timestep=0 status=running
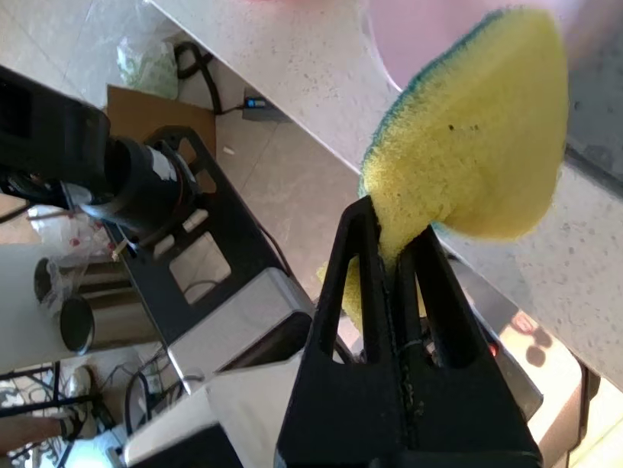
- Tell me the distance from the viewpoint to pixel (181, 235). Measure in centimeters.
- Pixel (181, 235) sits about 54.5 centimetres away.
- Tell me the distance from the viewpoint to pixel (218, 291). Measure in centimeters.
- Close to 50.7 centimetres.
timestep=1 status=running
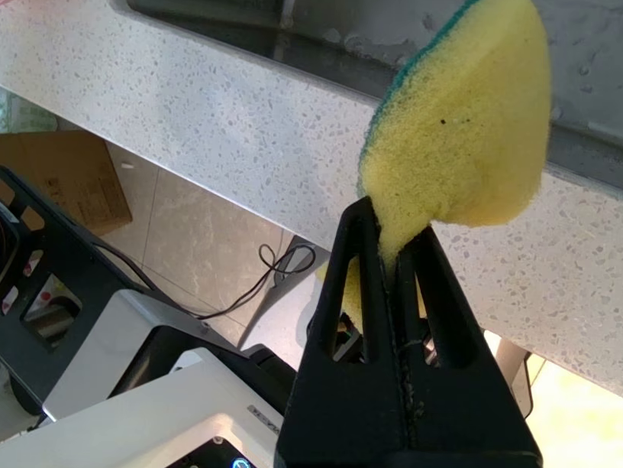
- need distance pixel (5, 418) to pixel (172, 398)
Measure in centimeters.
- About 174.4 centimetres.
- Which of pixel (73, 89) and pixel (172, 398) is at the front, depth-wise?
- Should be pixel (172, 398).
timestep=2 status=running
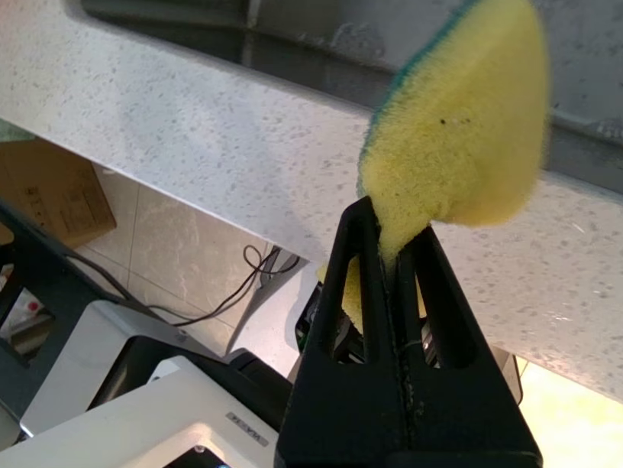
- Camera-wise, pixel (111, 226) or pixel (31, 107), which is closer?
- It's pixel (31, 107).
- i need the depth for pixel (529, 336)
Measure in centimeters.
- Around 26.5 centimetres.
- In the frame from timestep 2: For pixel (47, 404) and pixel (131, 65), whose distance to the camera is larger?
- Probably pixel (47, 404).
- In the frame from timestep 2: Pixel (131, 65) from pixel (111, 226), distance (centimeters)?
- approx 143.3 centimetres
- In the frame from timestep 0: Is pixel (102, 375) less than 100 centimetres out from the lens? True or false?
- false
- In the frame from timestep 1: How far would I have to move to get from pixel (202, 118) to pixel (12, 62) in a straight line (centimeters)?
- That's roughly 21.9 centimetres.
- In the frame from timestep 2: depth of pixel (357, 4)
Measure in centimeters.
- I'd say 47.7 centimetres.
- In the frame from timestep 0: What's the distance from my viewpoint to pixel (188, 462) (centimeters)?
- That's 21.5 centimetres.
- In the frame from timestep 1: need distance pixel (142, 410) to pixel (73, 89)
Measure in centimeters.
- Estimated: 26.6 centimetres.
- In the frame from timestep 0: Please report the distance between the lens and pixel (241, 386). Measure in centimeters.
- Somewhere near 26.6 centimetres.
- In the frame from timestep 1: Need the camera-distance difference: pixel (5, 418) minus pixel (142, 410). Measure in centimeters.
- It's 140.1 centimetres deeper.
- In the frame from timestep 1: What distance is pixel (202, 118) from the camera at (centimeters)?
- It's 35.6 centimetres away.
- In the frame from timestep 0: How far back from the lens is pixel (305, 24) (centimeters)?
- Roughly 45.5 centimetres from the viewpoint.
